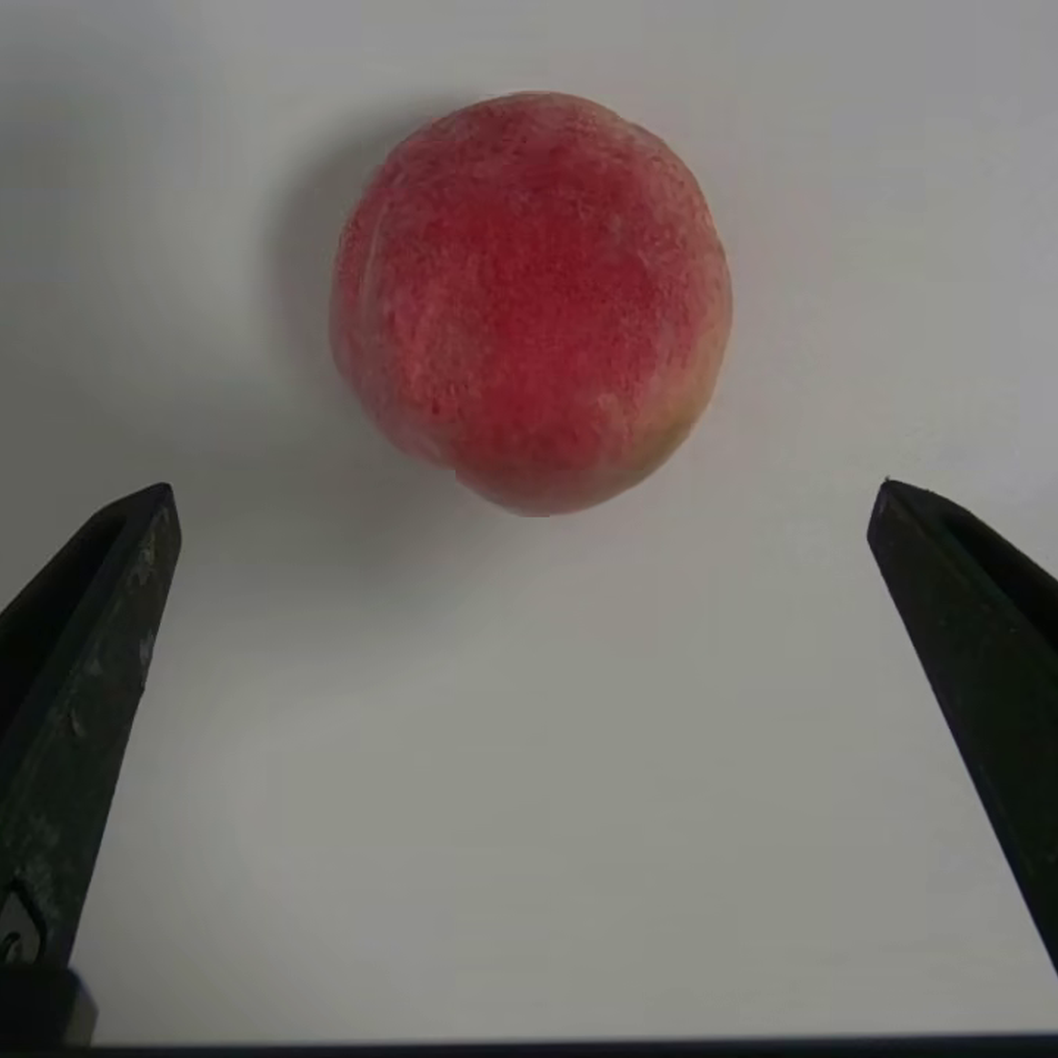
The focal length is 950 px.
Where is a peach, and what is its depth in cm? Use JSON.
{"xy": [531, 300], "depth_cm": 14.3}
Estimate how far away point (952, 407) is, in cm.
20.2
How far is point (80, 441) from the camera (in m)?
0.25
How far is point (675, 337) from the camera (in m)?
0.15
